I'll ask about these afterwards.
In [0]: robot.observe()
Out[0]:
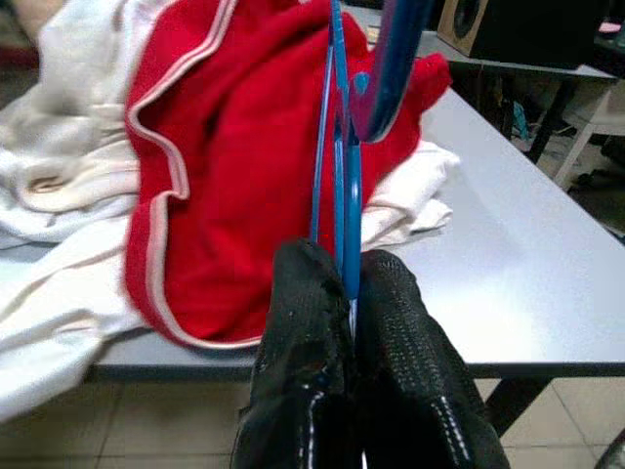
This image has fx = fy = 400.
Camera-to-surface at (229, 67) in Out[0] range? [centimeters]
about 26.8 cm
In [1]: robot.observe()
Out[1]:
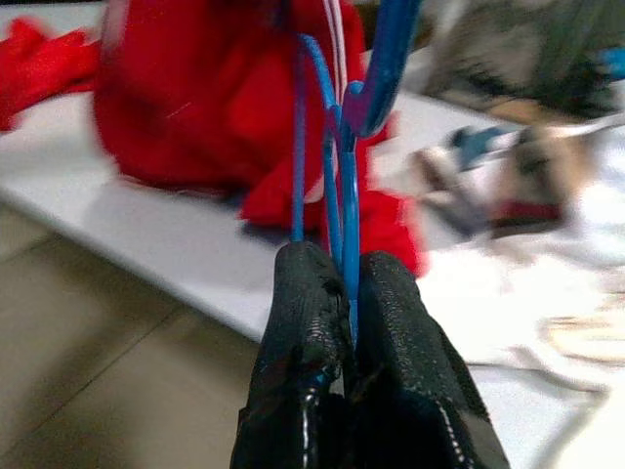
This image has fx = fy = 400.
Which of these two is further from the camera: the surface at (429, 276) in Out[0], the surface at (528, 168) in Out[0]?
the surface at (528, 168) in Out[0]
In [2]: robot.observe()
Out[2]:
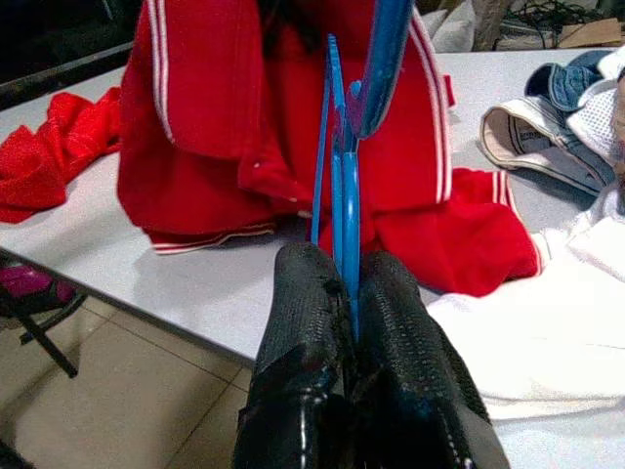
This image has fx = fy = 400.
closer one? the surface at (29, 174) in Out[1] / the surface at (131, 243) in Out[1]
the surface at (131, 243) in Out[1]
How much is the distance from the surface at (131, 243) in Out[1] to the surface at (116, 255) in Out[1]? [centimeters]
about 1.7 cm
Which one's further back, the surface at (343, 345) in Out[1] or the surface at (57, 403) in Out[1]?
the surface at (57, 403) in Out[1]
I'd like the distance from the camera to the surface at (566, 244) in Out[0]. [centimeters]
about 33.4 cm
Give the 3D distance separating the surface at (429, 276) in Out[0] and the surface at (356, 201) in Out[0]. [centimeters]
about 20.8 cm
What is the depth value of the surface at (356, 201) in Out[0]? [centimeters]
about 8.4 cm
